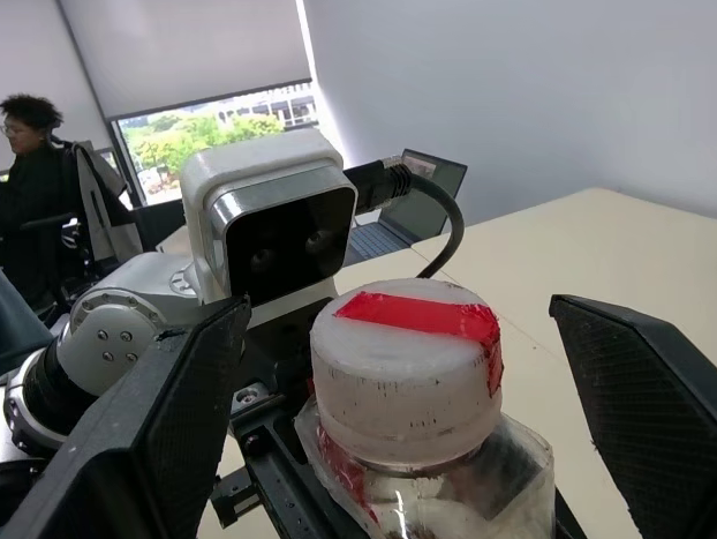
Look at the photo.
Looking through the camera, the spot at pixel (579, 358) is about 90 millimetres away.
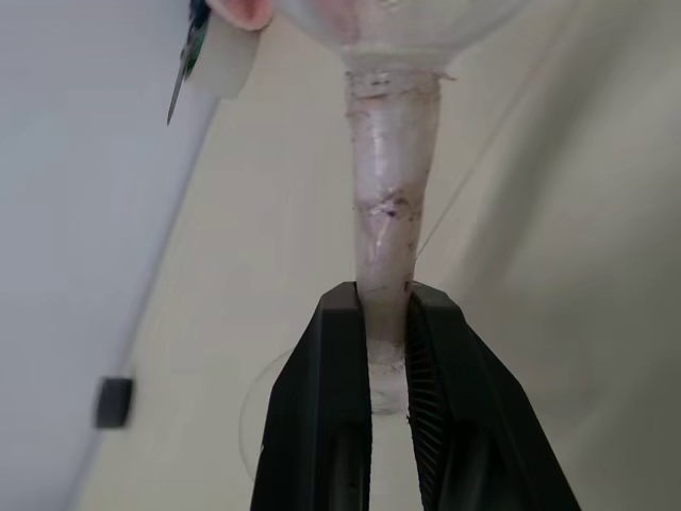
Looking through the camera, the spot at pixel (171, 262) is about 522 millimetres away.
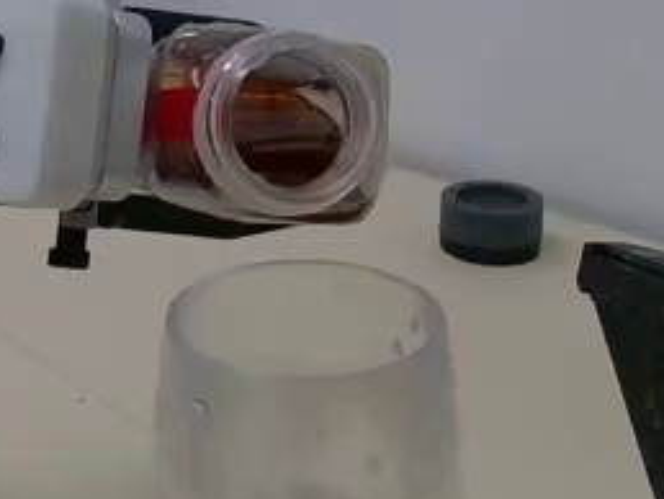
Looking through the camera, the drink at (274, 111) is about 228 millimetres away.
